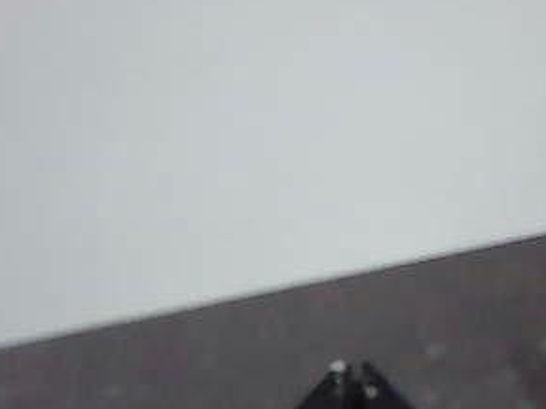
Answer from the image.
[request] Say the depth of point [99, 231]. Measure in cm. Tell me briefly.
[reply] The distance from the camera to point [99, 231] is 80.6 cm.
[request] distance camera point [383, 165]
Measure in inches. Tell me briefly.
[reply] Point [383, 165] lies at roughly 31.5 in from the camera.
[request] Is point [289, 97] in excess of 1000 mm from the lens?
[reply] no
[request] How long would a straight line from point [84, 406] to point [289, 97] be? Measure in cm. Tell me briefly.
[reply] Going straight from point [84, 406] to point [289, 97] covers 31.5 cm.
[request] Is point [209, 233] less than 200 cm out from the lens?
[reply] yes
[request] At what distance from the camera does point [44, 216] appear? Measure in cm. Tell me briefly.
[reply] The camera is separated from point [44, 216] by 80.1 cm.
